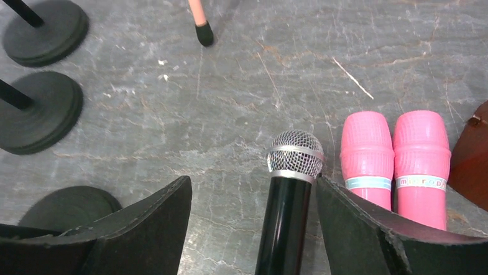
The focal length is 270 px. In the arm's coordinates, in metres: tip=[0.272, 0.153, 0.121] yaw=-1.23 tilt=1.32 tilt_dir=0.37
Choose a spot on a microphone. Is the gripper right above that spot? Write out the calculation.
Microphone: pixel (294, 158)
Spot straight below the gripper: (262, 206)
Gap right in the picture ≈ 0.026 m
Gap up in the picture ≈ 0.033 m
Picture right, in the arm's axes = (cos(yaw), sin(yaw)) = (cos(-1.23), sin(-1.23)) = (0.334, -0.942)
Picture up, in the arm's axes = (-sin(yaw), cos(yaw)) = (0.942, 0.334)
Move = gap right · picture right + gap up · picture up = 0.026 · (0.334, -0.942) + 0.033 · (0.942, 0.334) = (0.040, -0.013) m
New position = tip + move = (0.272, 0.153) + (0.040, -0.013) = (0.312, 0.140) m
Distance to move = √(0.040² + (-0.013)²) = 0.042 m
Lined up (within 0.02 m)? 0.042 ≥ 0.02, so no
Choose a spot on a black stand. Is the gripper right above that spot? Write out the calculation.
Black stand: pixel (36, 116)
Spot straight below the gripper: (262, 206)
Gap right in the picture ≈ -0.257 m
Gap up in the picture ≈ 0.112 m
Picture right, in the arm's axes = (cos(yaw), sin(yaw)) = (cos(-1.23), sin(-1.23)) = (0.334, -0.942)
Picture up, in the arm's axes = (-sin(yaw), cos(yaw)) = (0.942, 0.334)
Move = gap right · picture right + gap up · picture up = -0.257 · (0.334, -0.942) + 0.112 · (0.942, 0.334) = (0.020, 0.280) m
New position = tip + move = (0.272, 0.153) + (0.020, 0.280) = (0.292, 0.433) m
Distance to move = √(0.020² + 0.280²) = 0.281 m
Lined up (within 0.02 m)? 0.281 ≥ 0.02, so no
